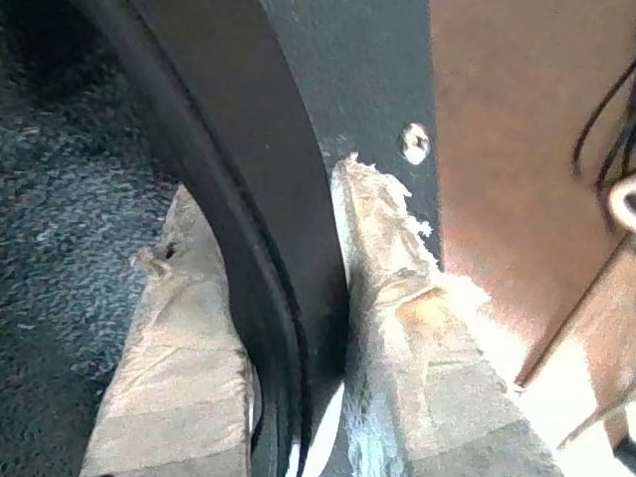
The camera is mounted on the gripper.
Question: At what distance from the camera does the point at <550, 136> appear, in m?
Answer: ~0.609 m

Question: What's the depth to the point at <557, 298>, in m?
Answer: ~0.720 m

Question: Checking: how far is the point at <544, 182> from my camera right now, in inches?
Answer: ~24.8 in

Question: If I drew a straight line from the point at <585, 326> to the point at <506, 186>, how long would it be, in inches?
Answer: ~10.0 in

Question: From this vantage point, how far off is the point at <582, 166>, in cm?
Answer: ~64.7 cm

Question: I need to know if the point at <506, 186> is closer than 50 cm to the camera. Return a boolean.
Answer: false

